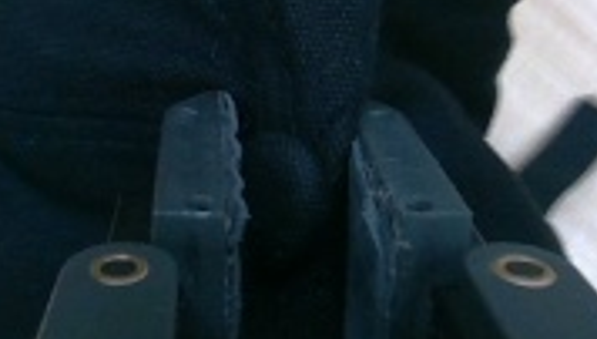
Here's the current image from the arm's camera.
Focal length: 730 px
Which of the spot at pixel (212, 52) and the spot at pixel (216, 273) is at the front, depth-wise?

The spot at pixel (216, 273).

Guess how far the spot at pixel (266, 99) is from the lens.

About 10.4 cm.

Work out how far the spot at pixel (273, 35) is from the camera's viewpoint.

About 10.1 cm.

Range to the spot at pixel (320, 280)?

About 9.8 cm.

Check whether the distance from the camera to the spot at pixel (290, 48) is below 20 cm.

Yes.

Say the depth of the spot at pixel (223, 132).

About 9.2 cm.

